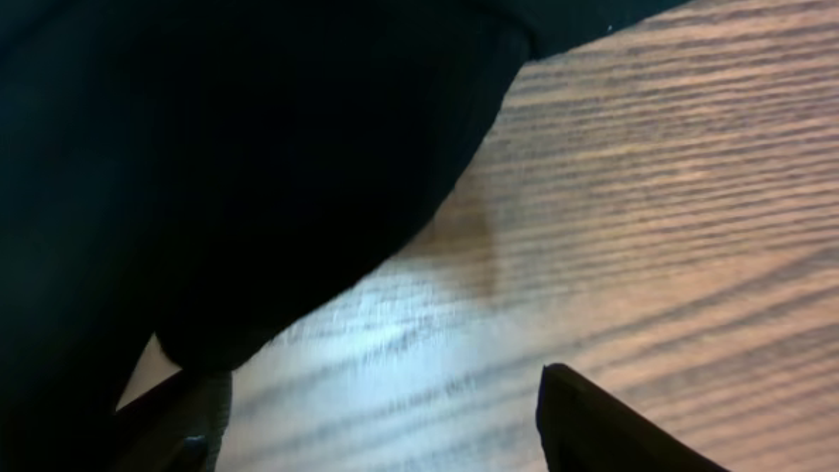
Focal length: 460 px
Prompt: Robot, how far are your fingertips from the dark fabric at [212, 119]? Answer in millimetres.
Response: 62 mm.

